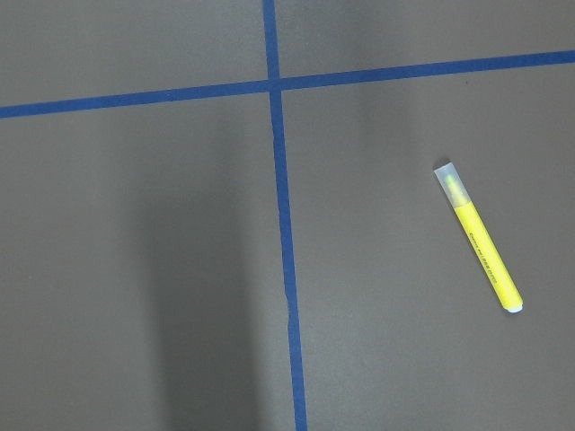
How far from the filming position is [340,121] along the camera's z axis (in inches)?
13.94

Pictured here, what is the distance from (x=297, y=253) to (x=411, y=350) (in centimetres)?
12.8

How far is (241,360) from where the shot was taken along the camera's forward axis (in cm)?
36.6

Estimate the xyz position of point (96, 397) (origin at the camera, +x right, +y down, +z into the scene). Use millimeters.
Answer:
(-173, 166, 374)

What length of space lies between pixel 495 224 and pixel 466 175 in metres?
0.05

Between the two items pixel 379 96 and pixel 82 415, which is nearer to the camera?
pixel 379 96

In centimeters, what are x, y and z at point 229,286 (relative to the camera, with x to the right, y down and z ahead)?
(-5.1, 6.4, 36.4)

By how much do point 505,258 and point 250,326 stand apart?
22.6 centimetres

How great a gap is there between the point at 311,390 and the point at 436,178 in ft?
0.70

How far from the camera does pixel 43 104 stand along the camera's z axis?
367mm

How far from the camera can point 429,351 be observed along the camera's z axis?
0.36 meters

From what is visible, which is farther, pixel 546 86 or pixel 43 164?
pixel 43 164

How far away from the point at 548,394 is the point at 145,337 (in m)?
0.35

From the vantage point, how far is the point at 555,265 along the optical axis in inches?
13.71

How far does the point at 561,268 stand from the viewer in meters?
0.35

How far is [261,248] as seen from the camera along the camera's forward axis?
0.36m

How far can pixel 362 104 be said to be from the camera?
1.157 feet

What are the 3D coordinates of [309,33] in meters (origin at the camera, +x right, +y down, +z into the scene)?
(0.019, -0.154, 0.353)

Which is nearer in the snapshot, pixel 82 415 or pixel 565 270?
pixel 565 270

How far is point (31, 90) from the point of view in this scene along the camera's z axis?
367mm

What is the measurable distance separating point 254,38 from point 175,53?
7.0cm
